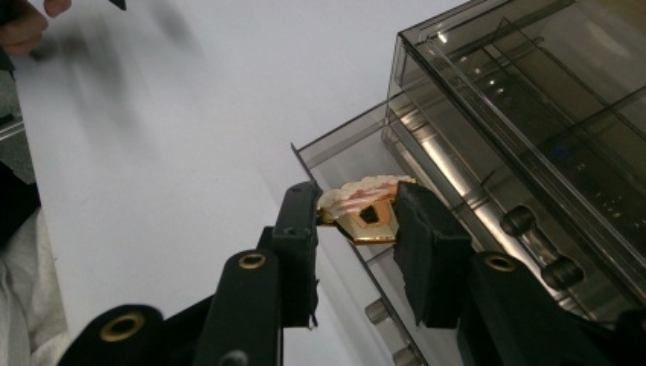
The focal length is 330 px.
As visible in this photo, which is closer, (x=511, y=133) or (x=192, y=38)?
(x=511, y=133)

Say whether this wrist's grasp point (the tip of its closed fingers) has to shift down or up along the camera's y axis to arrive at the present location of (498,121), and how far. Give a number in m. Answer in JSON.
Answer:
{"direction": "up", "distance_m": 0.033}

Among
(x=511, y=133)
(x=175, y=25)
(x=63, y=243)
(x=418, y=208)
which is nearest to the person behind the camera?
(x=418, y=208)

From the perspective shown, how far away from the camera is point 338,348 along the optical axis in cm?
20.4

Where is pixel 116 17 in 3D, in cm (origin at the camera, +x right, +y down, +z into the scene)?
(-22.2, -17.8, 35.4)

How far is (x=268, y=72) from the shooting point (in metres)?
0.301

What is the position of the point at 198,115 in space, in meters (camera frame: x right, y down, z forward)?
(-0.108, -0.059, 0.289)

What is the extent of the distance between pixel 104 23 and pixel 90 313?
298mm

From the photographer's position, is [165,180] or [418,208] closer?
[418,208]

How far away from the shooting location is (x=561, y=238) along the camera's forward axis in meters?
0.132

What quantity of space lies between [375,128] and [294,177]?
0.075 meters

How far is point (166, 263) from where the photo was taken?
23.8 centimetres

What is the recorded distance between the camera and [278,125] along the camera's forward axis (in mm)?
276

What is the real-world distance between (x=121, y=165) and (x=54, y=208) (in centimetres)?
6.0

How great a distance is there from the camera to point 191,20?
34.0 centimetres

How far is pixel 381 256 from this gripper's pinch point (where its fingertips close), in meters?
0.125

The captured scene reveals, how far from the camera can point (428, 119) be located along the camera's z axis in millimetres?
181

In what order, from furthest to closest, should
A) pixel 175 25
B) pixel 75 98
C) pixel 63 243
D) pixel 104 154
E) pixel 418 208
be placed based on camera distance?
1. pixel 175 25
2. pixel 75 98
3. pixel 104 154
4. pixel 63 243
5. pixel 418 208

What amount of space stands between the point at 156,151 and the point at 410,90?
0.213 m

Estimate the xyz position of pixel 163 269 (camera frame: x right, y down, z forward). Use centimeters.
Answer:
(-11.4, 6.2, 23.6)

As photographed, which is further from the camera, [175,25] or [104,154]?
[175,25]

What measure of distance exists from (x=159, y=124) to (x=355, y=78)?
0.176m

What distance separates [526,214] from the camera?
0.142m

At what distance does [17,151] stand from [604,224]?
1.654 metres

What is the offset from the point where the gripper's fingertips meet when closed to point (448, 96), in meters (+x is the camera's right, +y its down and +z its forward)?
(0.049, -0.046, 0.039)

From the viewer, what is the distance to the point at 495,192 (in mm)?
157

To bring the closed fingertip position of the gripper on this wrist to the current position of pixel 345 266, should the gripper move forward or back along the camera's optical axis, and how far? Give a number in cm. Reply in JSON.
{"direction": "forward", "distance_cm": 11.2}
